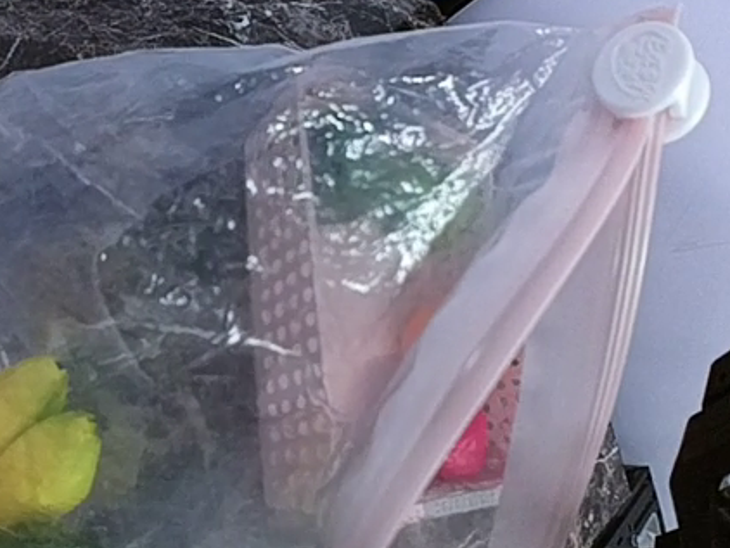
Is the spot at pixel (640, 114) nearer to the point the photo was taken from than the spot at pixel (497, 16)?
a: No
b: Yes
b: Yes
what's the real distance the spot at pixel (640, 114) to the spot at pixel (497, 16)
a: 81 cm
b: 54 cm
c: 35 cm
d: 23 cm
a: 81 cm
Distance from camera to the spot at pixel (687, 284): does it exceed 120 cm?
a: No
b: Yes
a: No
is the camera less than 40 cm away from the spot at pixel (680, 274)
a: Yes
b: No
b: No
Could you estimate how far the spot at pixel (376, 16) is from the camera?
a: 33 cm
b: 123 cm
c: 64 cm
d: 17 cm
c: 64 cm
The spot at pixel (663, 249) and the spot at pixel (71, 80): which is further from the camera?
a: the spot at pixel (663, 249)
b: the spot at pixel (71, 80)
a: the spot at pixel (663, 249)
